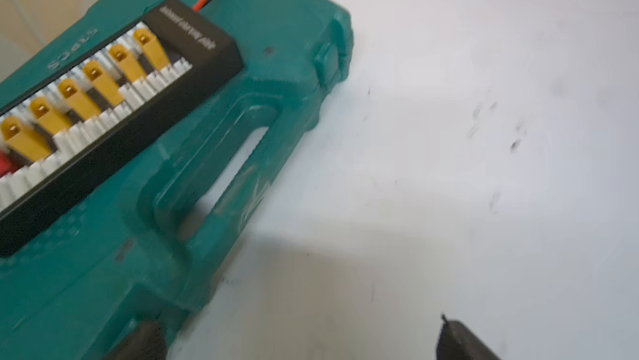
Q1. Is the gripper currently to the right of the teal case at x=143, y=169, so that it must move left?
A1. yes

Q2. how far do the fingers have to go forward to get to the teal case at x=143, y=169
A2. about 2.9 inches

